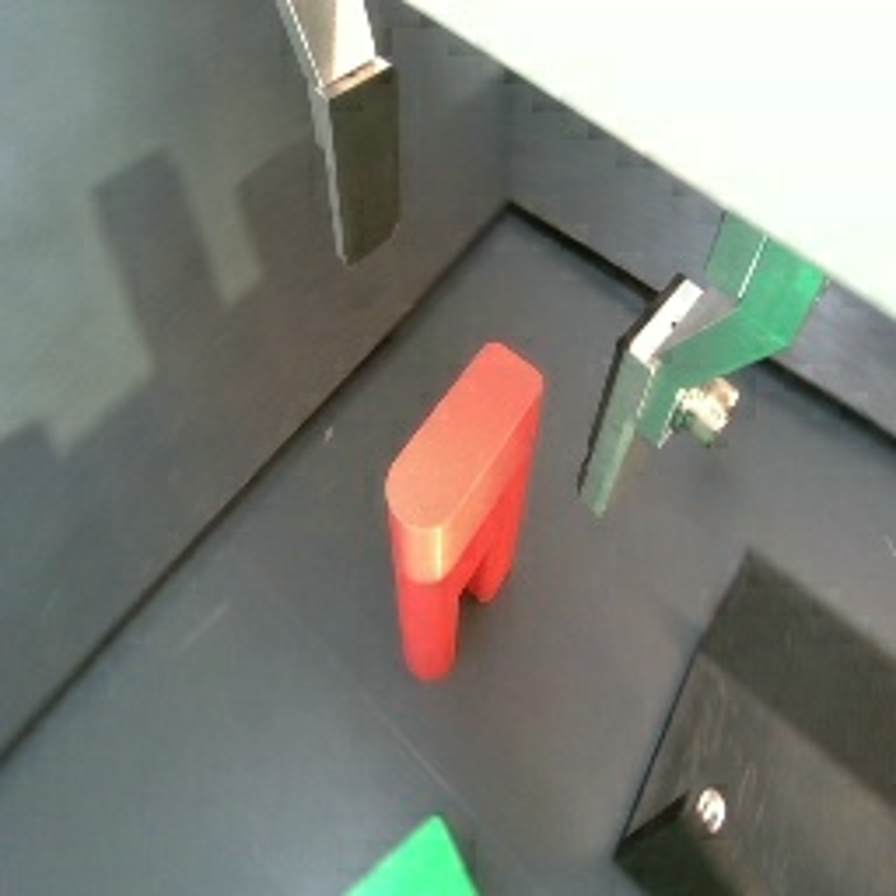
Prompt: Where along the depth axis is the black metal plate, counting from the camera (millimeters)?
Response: 225 mm

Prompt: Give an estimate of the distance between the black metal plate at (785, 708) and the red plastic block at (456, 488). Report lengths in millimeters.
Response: 167 mm

